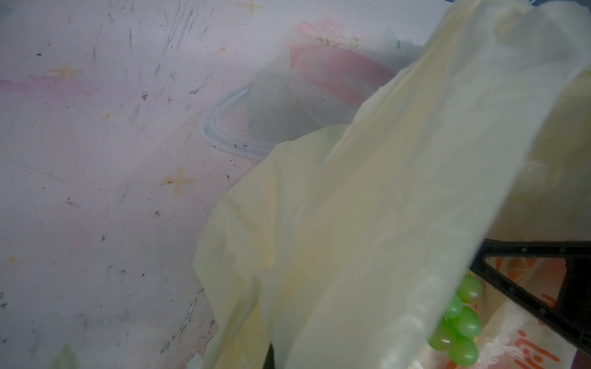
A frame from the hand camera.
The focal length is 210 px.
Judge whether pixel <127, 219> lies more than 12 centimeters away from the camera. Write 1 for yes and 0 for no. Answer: 1
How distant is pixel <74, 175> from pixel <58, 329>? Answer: The distance is about 9.8 centimeters.
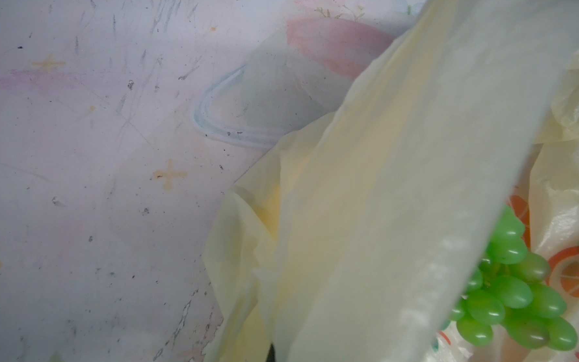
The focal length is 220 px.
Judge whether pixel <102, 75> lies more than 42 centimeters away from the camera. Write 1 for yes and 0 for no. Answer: 0
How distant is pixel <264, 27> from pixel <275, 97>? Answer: The distance is about 7.7 centimeters.
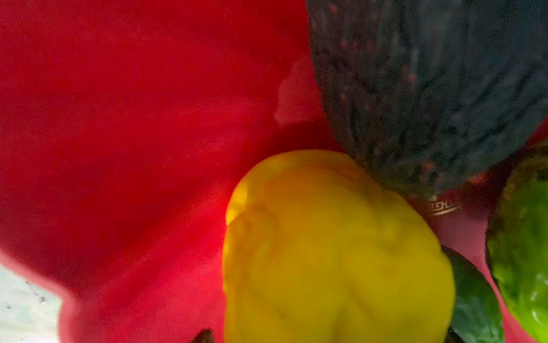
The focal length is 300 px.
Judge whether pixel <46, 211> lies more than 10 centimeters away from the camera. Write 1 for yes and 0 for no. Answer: 0
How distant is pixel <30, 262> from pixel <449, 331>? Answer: The distance is about 10.7 centimeters.
